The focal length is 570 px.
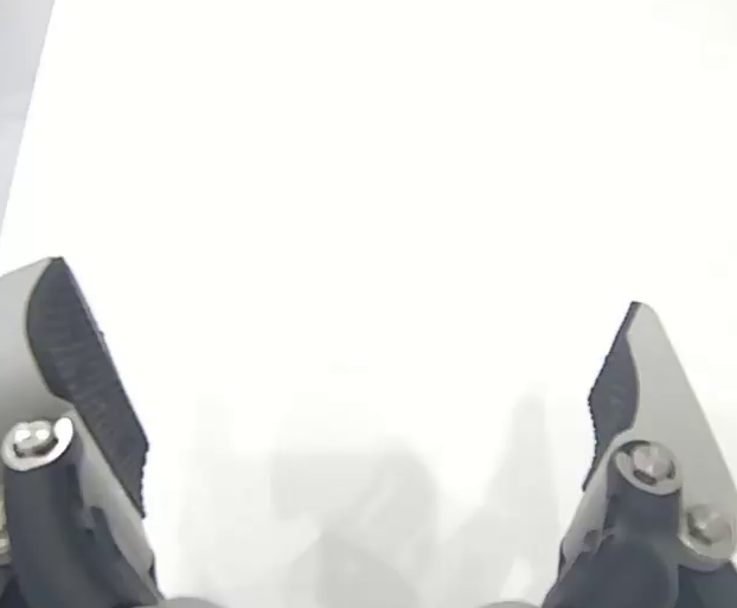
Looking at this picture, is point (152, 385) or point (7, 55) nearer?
point (152, 385)

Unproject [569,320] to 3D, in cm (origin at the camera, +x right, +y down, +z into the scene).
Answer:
(6.9, 0.6, 19.8)

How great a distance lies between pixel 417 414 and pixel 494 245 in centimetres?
7.4

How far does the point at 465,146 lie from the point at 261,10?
0.502ft

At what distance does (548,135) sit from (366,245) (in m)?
0.096

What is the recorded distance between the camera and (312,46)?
290 mm

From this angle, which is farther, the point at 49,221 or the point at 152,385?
the point at 49,221

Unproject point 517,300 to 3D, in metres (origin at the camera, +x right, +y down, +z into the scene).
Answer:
(0.053, -0.001, 0.204)

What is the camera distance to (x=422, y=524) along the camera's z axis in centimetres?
16.4

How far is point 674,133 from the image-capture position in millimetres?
240

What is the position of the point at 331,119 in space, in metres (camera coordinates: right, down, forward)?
(-0.017, -0.088, 0.265)

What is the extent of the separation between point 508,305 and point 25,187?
0.235 metres

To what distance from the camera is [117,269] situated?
0.232 meters

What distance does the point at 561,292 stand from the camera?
20.4cm

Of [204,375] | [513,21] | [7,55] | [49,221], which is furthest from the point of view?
[7,55]

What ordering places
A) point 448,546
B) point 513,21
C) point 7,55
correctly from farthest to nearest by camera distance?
point 7,55 > point 513,21 > point 448,546

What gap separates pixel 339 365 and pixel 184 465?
0.060m

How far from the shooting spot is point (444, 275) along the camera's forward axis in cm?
21.3

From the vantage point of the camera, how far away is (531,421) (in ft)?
0.586

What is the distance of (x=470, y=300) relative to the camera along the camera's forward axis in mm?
206

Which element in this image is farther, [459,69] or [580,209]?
[459,69]

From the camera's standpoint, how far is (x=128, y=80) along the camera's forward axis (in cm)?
29.0

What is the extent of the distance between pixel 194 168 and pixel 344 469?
159 mm
